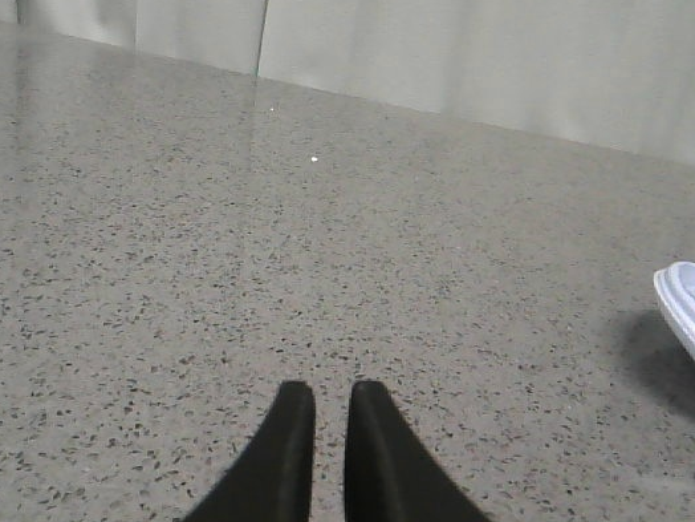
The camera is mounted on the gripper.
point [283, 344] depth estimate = 258 mm.
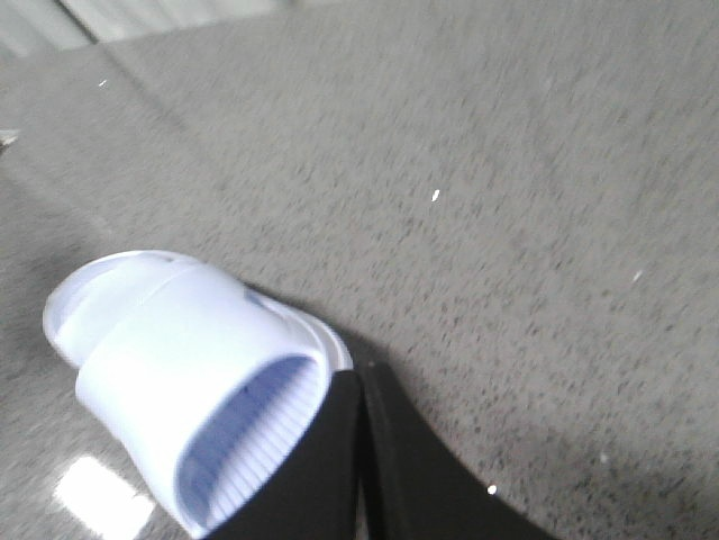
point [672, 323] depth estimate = 245 mm.
